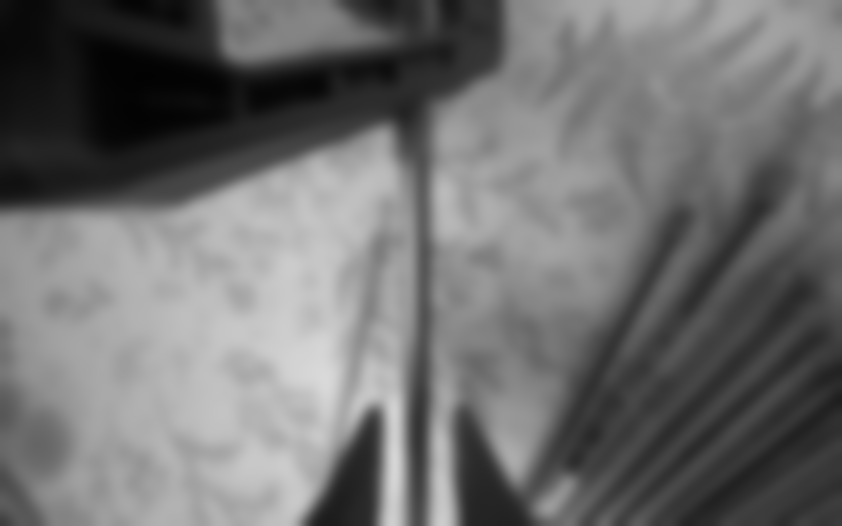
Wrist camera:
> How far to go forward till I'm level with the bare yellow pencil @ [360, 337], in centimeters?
5.3 centimeters.
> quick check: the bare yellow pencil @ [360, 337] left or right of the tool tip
Left.
